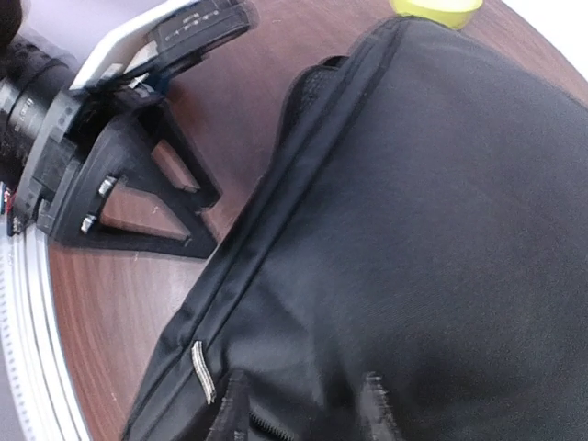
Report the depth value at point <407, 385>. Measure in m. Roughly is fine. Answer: roughly 0.12 m
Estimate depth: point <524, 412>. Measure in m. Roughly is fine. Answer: roughly 0.10 m
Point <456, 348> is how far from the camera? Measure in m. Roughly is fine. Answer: roughly 0.12 m
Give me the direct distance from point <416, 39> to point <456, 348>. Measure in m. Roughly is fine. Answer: roughly 0.20 m
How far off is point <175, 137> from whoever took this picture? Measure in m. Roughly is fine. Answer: roughly 0.19 m
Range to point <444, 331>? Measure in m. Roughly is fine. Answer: roughly 0.13 m
